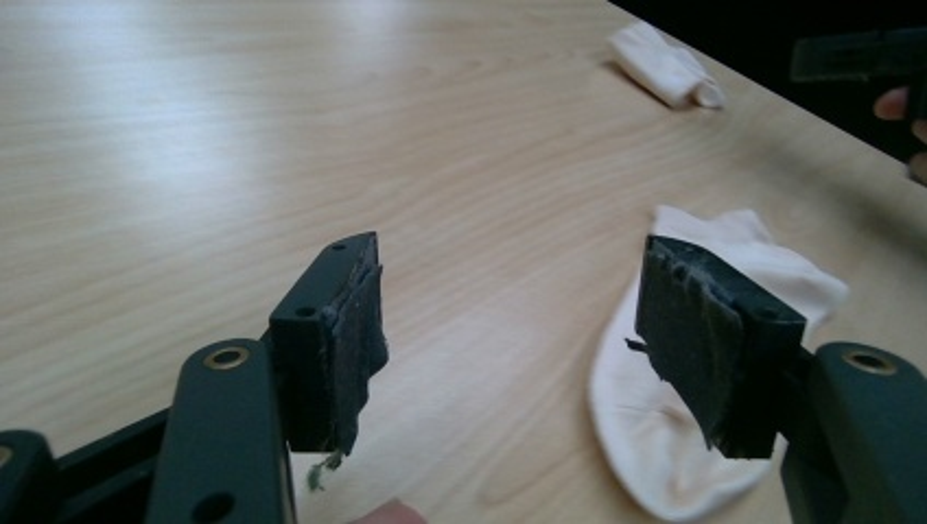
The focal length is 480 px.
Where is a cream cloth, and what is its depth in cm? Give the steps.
Position in the image: (661, 64)
Edges: (617, 32), (718, 108)
Span in pixels = √((718 - 617)² + (108 - 32)²) = 126 px
True span ≈ 11.0 cm
Distance from the camera = focal length · true span / span in pixels = 480 · 11.0 / 126 = 41.9 cm
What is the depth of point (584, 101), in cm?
34.9
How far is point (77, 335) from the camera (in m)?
0.135
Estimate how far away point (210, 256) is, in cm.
16.6
